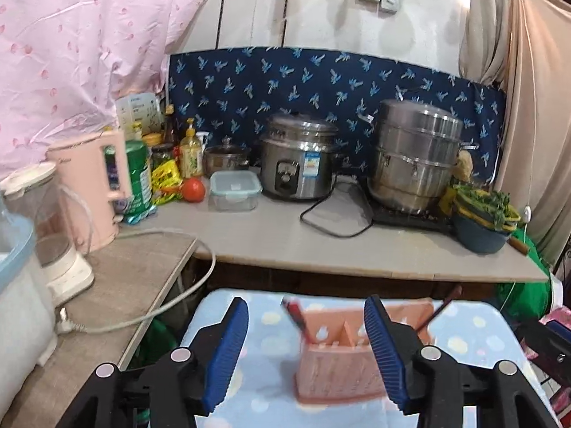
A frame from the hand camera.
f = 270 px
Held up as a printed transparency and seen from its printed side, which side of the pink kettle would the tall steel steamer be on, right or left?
right
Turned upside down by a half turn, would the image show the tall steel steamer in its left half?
yes
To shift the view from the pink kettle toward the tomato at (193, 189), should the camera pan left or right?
right
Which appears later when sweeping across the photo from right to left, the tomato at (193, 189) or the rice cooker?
the tomato
